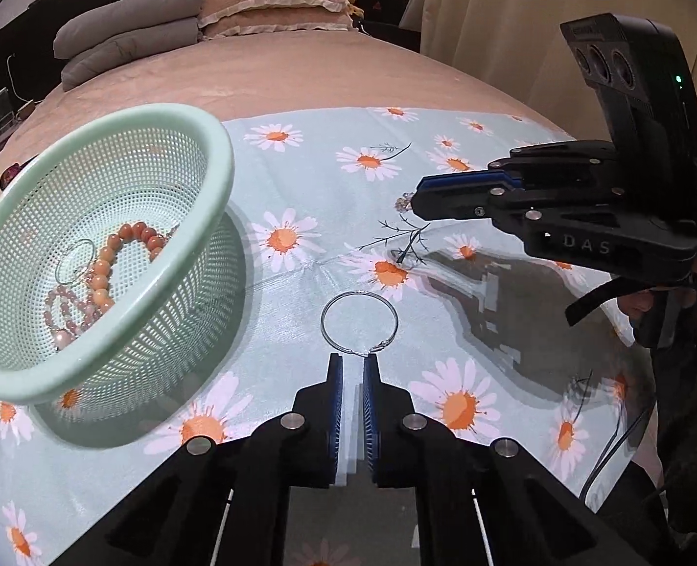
which one is more distant the spot at pixel [168, 376] or the spot at pixel [182, 491]
Answer: The spot at pixel [168, 376].
which one is more distant the spot at pixel [151, 85] or the spot at pixel [560, 233]
Answer: The spot at pixel [151, 85].
which one is more distant the spot at pixel [353, 496] or the spot at pixel [395, 399]
Answer: The spot at pixel [353, 496].
From the camera, how far is the spot at pixel [214, 269] in cm? A rough figure will do.
Answer: 18 cm.
I need the actual distance from the spot at pixel [168, 376] to the spot at pixel [214, 269], not the on-screen one. Give it in cm. A rough figure will do.
Answer: 7 cm.
